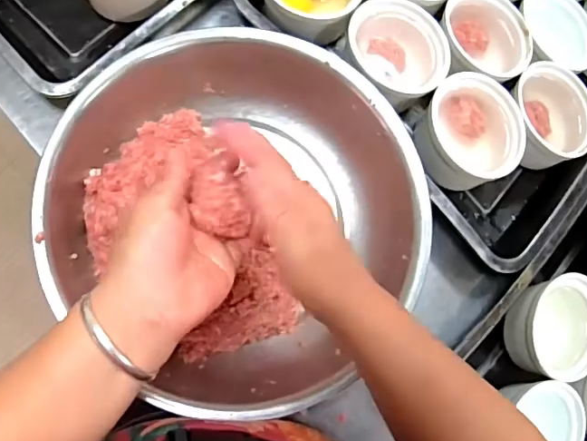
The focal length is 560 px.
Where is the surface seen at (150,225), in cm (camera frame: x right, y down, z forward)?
(-7.8, 0.3, 30.0)

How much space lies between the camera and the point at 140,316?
28.5cm

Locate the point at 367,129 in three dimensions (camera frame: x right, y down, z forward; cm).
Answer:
(6.7, -7.9, 48.9)

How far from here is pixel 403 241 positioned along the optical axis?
470mm

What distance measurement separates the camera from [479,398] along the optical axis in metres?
0.326

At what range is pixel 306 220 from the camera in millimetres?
319

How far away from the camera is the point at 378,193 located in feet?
1.614

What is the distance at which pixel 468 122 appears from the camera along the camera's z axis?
517 mm

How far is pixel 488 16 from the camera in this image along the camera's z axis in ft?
1.746

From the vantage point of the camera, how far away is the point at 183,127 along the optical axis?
1.629 feet

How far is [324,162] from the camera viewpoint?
1.697 ft
